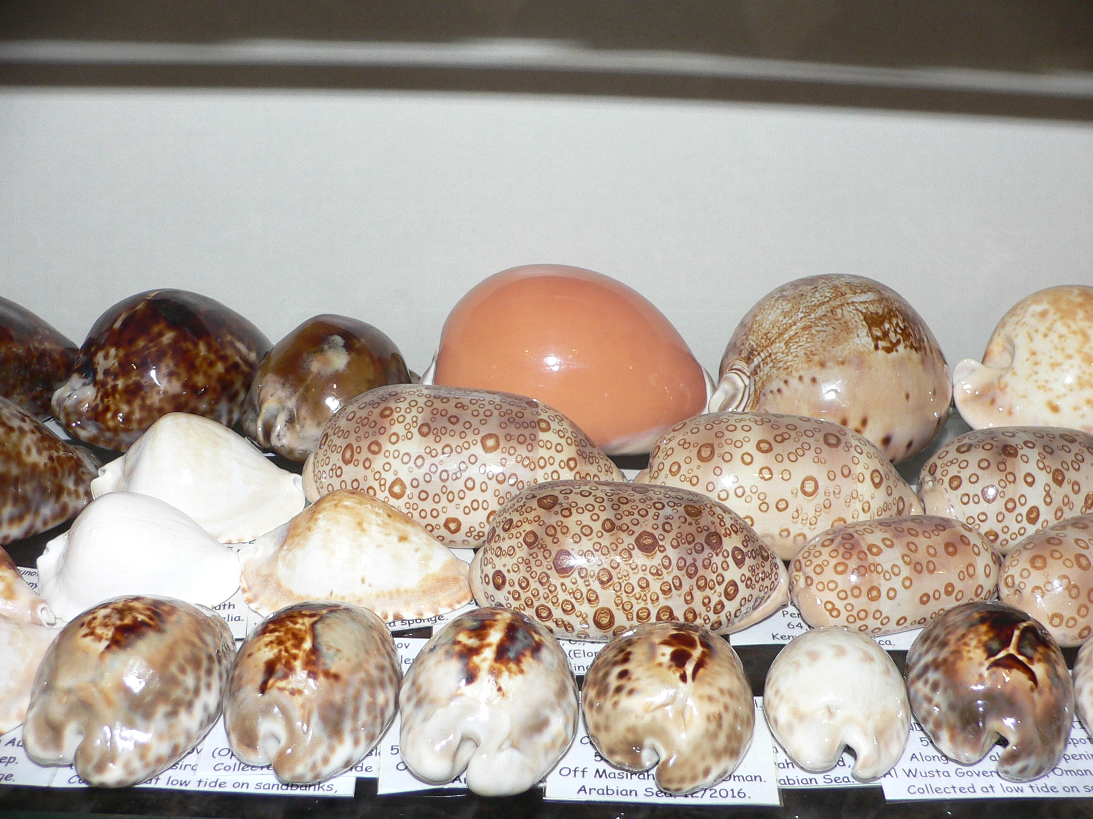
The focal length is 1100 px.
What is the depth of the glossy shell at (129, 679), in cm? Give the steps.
Endpoints: (31, 691), (223, 691)
Actual size ≈ 4.6 cm
Size in the image = 223 - 31 = 192 px
Depth = focal length · actual size / size in the image = 1100 · 4.6 / 192 = 26.4 cm
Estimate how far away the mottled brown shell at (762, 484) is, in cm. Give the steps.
Endpoints: (636, 481), (922, 513)
Actual size ≈ 9.3 cm
Size in the image = √((922 - 636)² + (513 - 481)²) = 288 px
Depth = focal length · actual size / size in the image = 1100 · 9.3 / 288 = 35.5 cm
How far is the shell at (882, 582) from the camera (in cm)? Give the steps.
Endpoints: (791, 588), (1000, 562)
Actual size ≈ 6.1 cm
Size in the image = √((1000 - 791)² + (588 - 562)²) = 211 px
Depth = focal length · actual size / size in the image = 1100 · 6.1 / 211 = 31.8 cm
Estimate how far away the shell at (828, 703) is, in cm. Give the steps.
Endpoints: (857, 631), (857, 780)
Actual size ≈ 3.7 cm
Size in the image = 780 - 631 = 149 px
Depth = focal length · actual size / size in the image = 1100 · 3.7 / 149 = 27.3 cm
